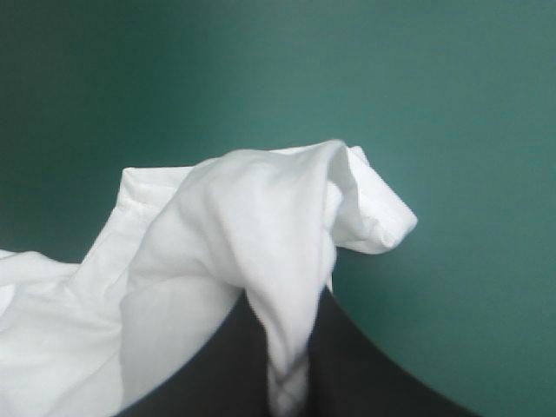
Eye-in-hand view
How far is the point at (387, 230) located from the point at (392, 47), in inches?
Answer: Just about 3.9 inches.
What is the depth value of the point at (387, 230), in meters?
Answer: Maybe 0.193 meters.
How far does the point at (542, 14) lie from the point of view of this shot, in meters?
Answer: 0.221 meters, roughly.
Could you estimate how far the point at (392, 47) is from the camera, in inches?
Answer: Approximately 8.9 inches.
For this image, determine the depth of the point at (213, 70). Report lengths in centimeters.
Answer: I'd say 23.3 centimeters.
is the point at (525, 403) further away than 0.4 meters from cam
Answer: no
